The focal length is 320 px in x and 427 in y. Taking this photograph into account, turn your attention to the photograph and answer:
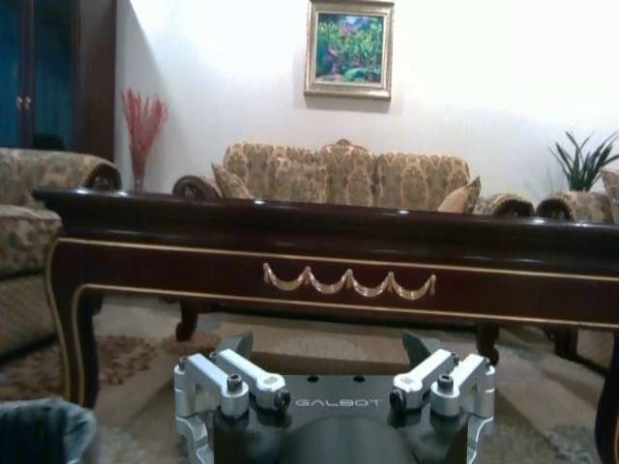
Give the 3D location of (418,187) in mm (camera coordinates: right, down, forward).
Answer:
(840, -300, 2498)

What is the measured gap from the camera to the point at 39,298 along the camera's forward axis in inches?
50.09

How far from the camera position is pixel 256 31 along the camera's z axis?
2874 mm

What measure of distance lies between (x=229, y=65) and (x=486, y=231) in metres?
2.695

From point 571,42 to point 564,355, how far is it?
227.9cm

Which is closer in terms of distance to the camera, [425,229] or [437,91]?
[425,229]

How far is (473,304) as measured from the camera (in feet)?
2.669

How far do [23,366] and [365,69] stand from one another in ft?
8.971

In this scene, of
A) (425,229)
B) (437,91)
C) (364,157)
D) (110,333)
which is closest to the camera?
(425,229)

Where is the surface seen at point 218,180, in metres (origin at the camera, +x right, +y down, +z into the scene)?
(-0.650, -0.292, 2.141)

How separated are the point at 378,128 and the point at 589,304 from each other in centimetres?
222.7

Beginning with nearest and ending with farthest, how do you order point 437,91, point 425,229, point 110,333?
point 425,229 → point 110,333 → point 437,91

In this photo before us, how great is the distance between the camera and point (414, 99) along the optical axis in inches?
111.18

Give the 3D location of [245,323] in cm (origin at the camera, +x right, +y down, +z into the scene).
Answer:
(-39.3, 37.4, 180.9)

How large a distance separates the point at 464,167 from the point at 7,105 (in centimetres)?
379.9

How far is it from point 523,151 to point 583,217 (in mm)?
1430

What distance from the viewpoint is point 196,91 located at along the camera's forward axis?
2.901 metres

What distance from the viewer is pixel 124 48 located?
292.8cm

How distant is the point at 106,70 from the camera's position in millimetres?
2797

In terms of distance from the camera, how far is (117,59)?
2.934m

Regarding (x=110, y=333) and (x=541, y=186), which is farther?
(x=541, y=186)

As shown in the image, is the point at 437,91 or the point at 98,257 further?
the point at 437,91

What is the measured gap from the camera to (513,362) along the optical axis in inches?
60.53
